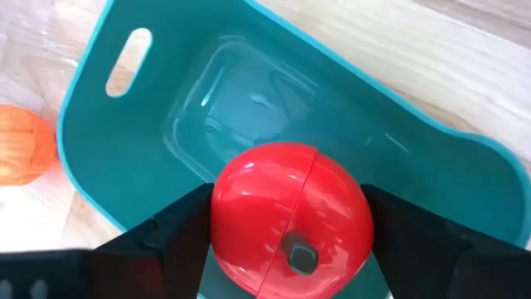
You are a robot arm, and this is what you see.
In which direction and by how much should the end effector translate sideways to align with the teal tupperware? In inches, please. Return JSON. Use signs: + is right.
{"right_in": -1.0}
Are my finger tips less than 0.6 in off from the red toy fruit at (292, 219)? Return JSON.
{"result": false}
up/down in my cam frame to face the teal tupperware
Return JSON.
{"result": "up"}
Compute the depth of the teal tupperware in camera coordinates. In inches, please. Return JSON.
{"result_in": 5.6}
